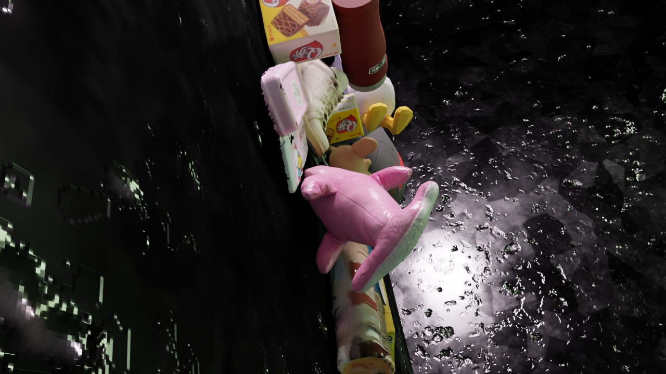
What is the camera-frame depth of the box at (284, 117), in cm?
65.4
